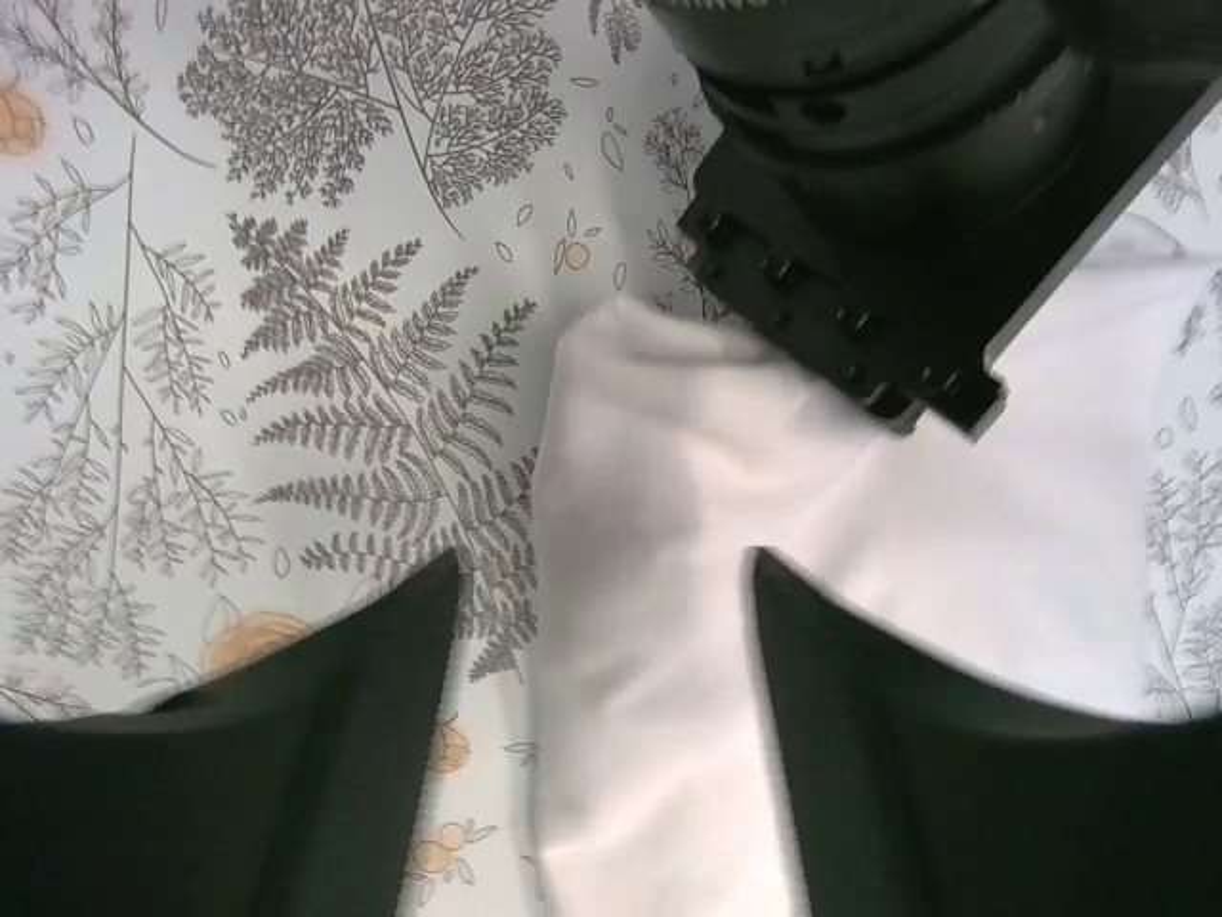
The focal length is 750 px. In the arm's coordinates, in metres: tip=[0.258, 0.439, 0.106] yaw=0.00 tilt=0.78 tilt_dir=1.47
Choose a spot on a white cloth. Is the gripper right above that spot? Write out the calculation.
White cloth: at (694, 449)
Spot straight below the gripper: (580, 502)
Gap right in the image ≈ 0.033 m
Gap up in the image ≈ 0.016 m
Image right, in the arm's axes = (cos(yaw), sin(yaw)) = (cos(0.00), sin(0.00)) = (1.000, 0.000)
Image up, in the arm's axes = (-sin(yaw), cos(yaw)) = (0.000, 1.000)
Move = gap right × image right + gap up × image up = 0.033 × (1.000, 0.000) + 0.016 × (0.000, 1.000) = (0.033, 0.016) m
Goal = tip + move = (0.258, 0.439) + (0.033, 0.016) = (0.291, 0.455) m
Distance to move = √(0.033² + 0.016²) = 0.037 m
Lined up (within 0.02 m)? 0.037 ≥ 0.02, so no
